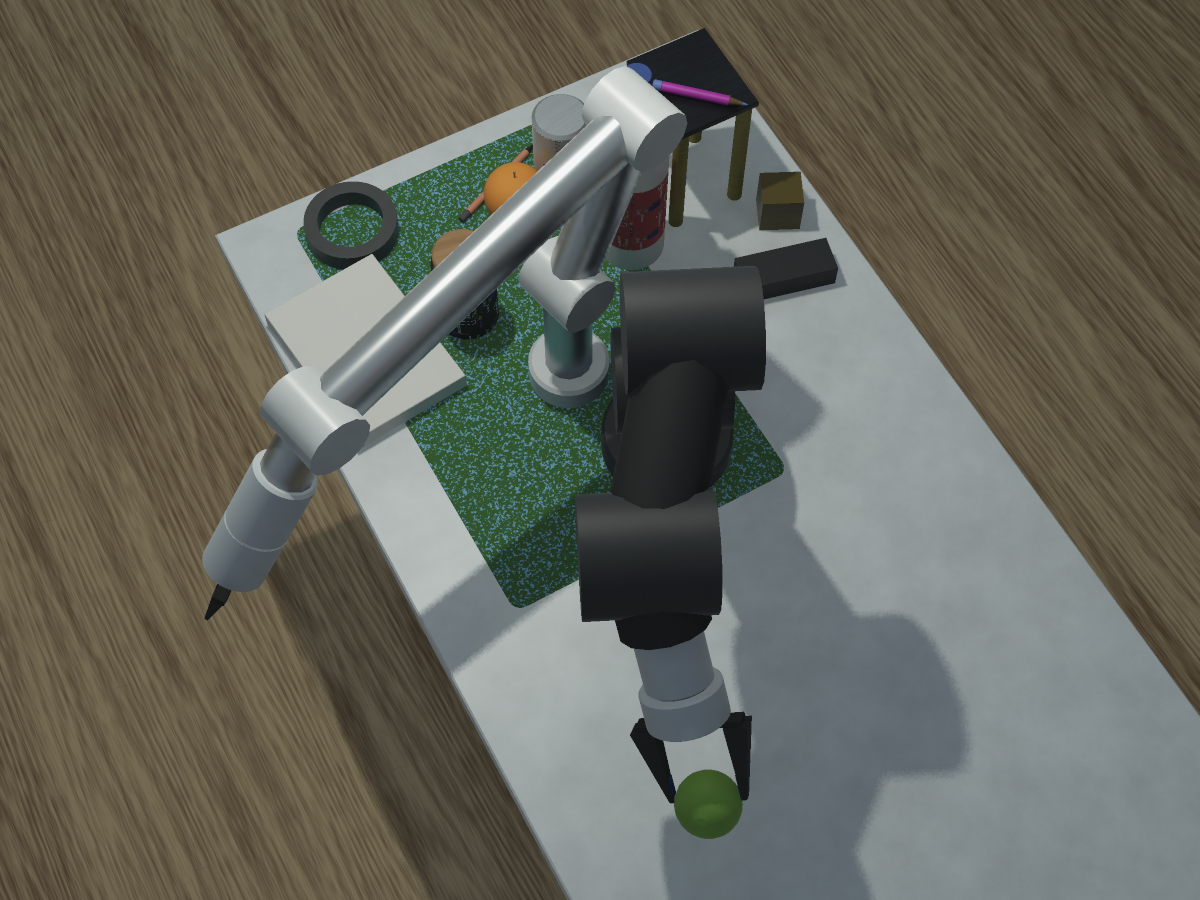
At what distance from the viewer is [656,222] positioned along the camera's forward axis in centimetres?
201.2

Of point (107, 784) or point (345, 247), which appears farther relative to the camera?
point (107, 784)

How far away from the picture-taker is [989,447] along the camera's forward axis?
197.2 cm

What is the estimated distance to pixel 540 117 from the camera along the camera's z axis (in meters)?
2.027

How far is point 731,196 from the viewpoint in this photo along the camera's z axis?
2.119 m

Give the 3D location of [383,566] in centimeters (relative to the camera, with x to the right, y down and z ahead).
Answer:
(-33.6, 18.1, 279.4)

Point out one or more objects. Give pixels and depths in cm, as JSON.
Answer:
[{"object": "pen", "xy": [695, 93], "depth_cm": 196.0}]

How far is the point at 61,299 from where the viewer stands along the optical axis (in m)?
3.019

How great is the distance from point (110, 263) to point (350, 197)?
3.572ft

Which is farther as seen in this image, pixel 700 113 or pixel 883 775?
pixel 700 113

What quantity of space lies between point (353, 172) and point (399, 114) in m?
0.147

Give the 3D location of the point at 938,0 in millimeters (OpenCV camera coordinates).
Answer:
(626, -831, 3329)

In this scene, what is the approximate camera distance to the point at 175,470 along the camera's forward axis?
2870 mm

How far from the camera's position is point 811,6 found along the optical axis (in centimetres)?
332.1

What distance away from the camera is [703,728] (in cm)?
156.8

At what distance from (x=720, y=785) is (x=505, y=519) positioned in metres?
0.443

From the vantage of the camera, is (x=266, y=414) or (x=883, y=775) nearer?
(x=266, y=414)

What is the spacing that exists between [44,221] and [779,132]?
1286mm
